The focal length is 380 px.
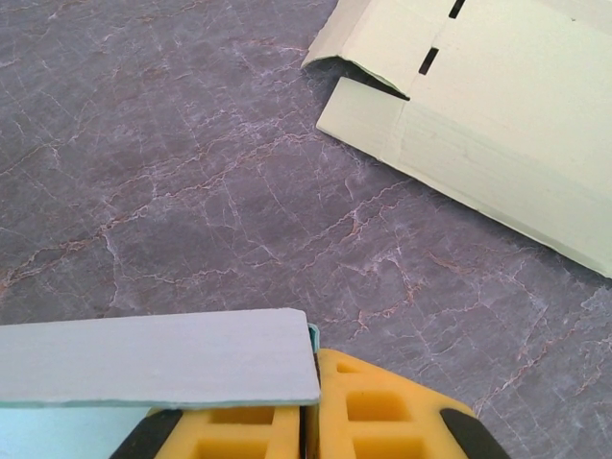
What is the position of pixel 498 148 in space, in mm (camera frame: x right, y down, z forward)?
(107, -45, 206)

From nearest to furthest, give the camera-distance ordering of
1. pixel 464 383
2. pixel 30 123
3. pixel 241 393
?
pixel 241 393
pixel 464 383
pixel 30 123

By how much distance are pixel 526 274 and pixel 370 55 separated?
154 mm

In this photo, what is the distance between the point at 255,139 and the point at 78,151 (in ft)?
0.338

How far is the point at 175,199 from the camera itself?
0.214 metres

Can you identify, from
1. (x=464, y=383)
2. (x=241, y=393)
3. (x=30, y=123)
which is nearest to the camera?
(x=241, y=393)

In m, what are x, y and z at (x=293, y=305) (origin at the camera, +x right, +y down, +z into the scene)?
(-0.007, 0.041, 0.202)

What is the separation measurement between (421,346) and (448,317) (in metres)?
0.022

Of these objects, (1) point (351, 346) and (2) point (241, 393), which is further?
(1) point (351, 346)

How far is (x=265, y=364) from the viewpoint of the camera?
2.93 inches

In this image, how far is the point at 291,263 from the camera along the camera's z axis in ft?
0.684

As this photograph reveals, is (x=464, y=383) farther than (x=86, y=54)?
No

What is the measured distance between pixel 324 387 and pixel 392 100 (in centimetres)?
18.1

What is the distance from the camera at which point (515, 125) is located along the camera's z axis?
207 millimetres

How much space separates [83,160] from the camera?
0.712 feet

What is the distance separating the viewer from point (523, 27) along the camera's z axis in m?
0.221

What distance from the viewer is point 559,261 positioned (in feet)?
0.713

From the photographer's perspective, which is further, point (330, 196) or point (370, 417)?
point (330, 196)

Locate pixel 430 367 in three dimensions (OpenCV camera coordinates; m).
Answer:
(0.066, 0.073, 0.198)

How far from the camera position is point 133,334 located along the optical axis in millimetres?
85

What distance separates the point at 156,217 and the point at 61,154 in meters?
0.069

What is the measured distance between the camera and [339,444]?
0.054m

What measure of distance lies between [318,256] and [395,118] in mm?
90
